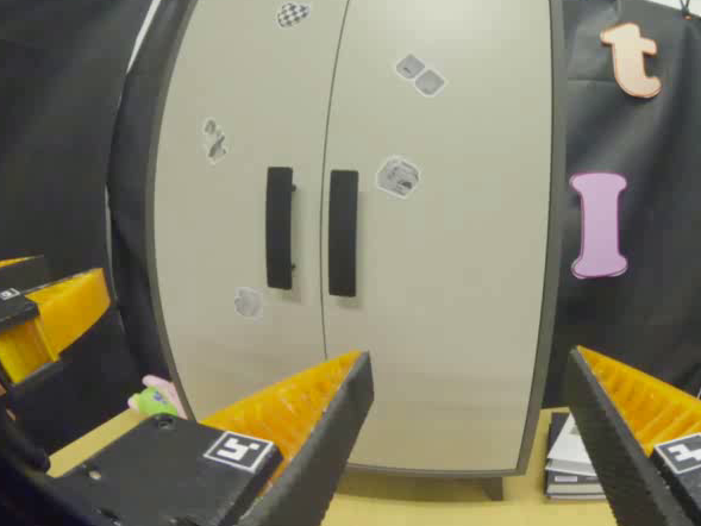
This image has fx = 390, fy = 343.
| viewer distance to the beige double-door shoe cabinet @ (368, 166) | 42.6 cm |
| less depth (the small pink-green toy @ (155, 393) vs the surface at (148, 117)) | the small pink-green toy @ (155, 393) |
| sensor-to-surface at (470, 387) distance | 46.1 cm |
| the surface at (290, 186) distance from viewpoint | 44.7 cm |
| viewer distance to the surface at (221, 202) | 48.4 cm |
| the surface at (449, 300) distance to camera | 44.0 cm |
